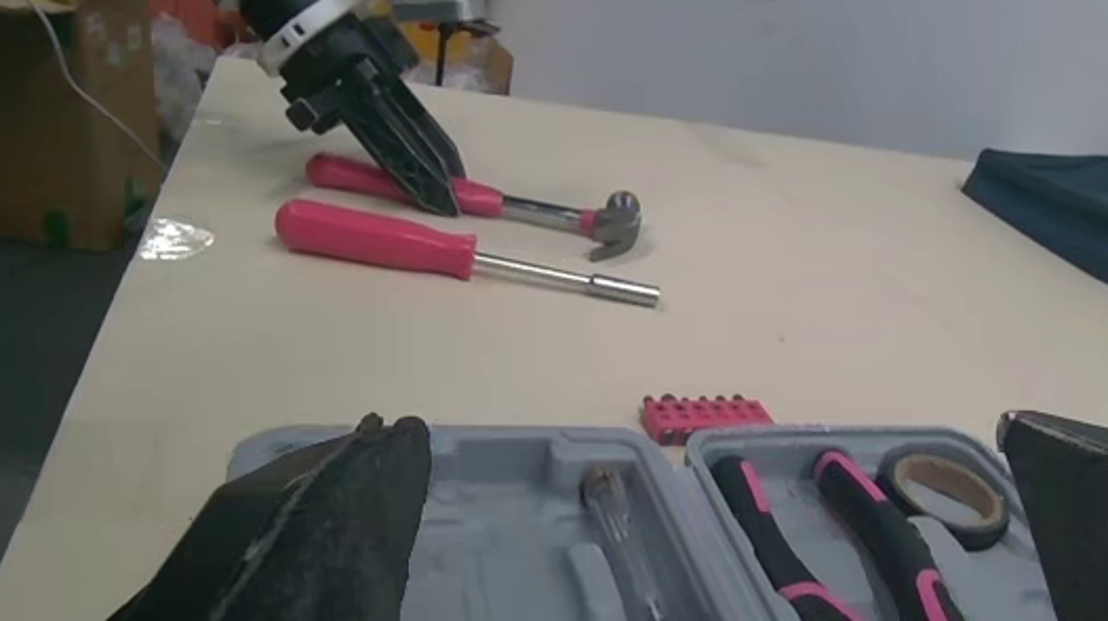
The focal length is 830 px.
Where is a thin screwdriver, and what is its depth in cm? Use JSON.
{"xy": [310, 226], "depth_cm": 36.4}
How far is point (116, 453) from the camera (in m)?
0.238
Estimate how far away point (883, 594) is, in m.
0.236
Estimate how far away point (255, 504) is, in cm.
6.7
